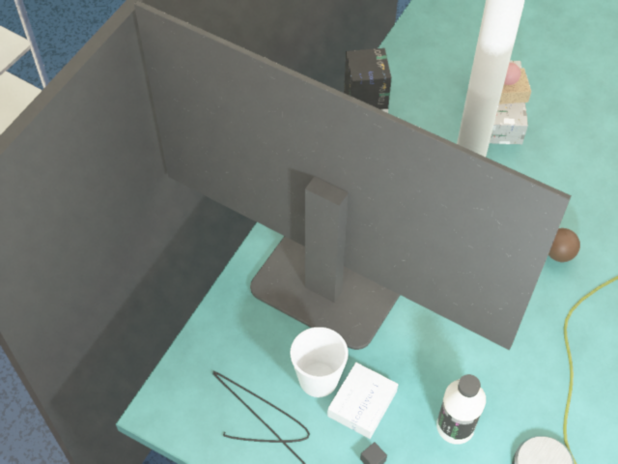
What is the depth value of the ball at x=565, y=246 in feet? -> roughly 5.1 feet
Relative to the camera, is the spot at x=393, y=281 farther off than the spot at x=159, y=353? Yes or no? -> no
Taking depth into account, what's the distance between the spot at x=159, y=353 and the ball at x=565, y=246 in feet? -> roughly 2.7 feet
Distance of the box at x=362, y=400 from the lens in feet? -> roughly 4.6 feet
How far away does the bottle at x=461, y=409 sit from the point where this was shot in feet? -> roughly 4.3 feet
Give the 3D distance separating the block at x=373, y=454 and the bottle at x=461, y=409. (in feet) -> roughly 0.5 feet
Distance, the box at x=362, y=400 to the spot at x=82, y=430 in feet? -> roughly 1.9 feet
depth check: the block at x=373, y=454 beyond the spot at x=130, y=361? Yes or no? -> no
